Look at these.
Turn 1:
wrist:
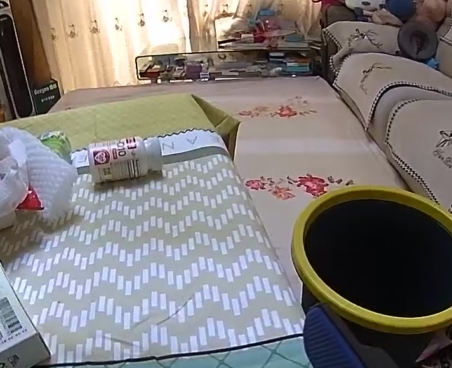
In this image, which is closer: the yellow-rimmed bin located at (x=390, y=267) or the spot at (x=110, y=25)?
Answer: the yellow-rimmed bin located at (x=390, y=267)
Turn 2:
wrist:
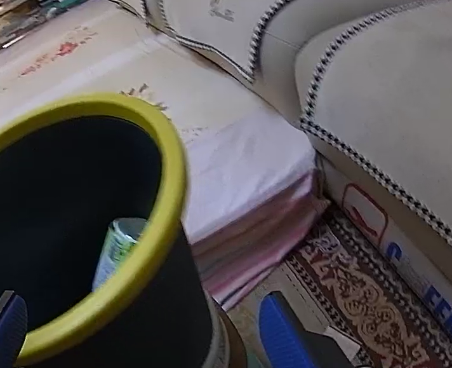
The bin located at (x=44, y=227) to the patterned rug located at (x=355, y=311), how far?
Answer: approximately 69.4 cm
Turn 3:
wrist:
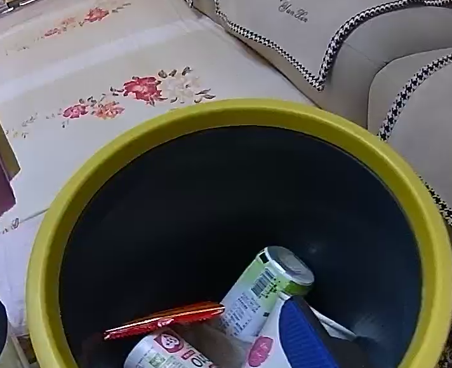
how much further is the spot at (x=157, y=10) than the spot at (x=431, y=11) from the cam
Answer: approximately 70.0 cm
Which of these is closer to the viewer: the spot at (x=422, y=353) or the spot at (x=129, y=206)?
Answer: the spot at (x=422, y=353)
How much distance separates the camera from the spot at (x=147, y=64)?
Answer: approximately 119.6 cm
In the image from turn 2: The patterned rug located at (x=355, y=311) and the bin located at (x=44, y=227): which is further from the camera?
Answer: the patterned rug
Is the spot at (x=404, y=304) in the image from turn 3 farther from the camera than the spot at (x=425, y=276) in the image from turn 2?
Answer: nope
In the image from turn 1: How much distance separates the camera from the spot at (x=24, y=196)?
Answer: approximately 33.2 cm
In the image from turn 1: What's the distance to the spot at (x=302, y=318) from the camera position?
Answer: approximately 27.7 cm
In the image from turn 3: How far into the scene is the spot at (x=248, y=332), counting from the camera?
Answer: approximately 31.1 cm
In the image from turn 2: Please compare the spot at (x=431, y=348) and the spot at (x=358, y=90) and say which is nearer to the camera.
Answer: the spot at (x=358, y=90)
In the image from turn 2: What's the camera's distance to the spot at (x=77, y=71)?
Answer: approximately 141.5 cm
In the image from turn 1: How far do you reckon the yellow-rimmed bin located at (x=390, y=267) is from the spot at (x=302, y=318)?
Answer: approximately 29.1 cm
